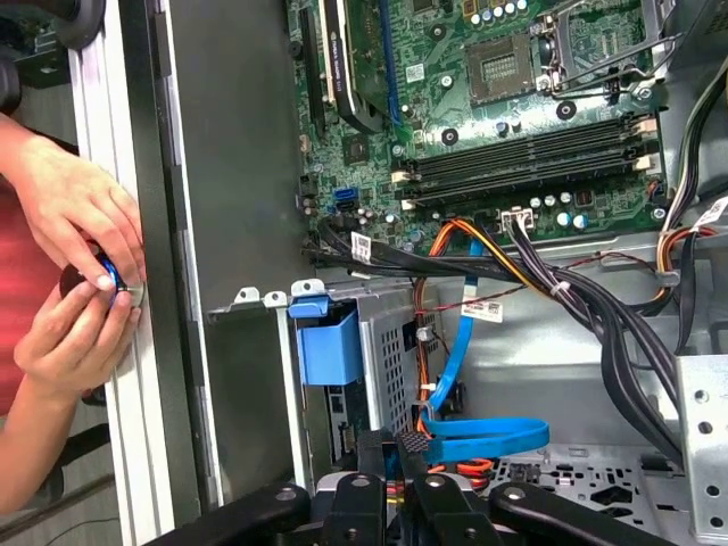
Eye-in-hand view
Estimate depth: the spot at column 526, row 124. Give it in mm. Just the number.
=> 295
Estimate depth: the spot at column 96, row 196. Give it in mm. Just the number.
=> 432
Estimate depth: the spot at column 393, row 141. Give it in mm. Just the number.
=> 332
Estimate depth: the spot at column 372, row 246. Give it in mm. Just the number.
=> 266
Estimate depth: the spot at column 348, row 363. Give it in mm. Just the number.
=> 202
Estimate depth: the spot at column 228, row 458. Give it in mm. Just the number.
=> 245
